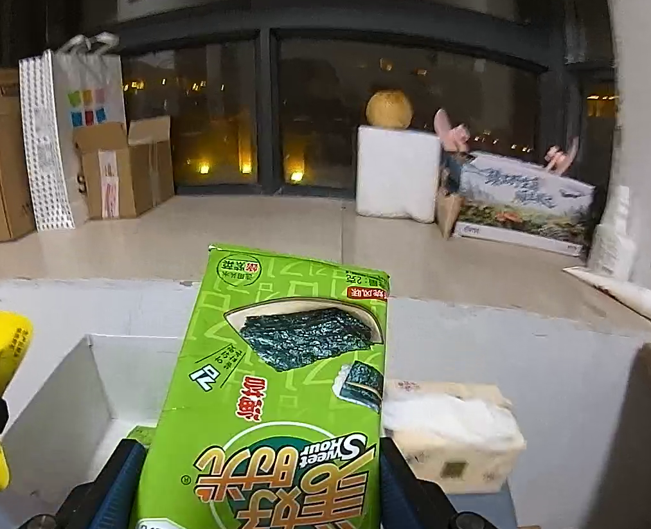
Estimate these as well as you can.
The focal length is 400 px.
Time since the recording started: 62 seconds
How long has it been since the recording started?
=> It has been 62 seconds since the recording started.
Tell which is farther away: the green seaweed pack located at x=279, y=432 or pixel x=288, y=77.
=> pixel x=288, y=77
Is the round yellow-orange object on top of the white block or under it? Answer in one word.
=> On
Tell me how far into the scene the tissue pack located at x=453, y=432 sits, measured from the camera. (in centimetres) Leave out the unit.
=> 30.8
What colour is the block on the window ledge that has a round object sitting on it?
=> The block is white.
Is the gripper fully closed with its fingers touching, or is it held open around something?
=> The gripper is held open around a packet between its fingers.
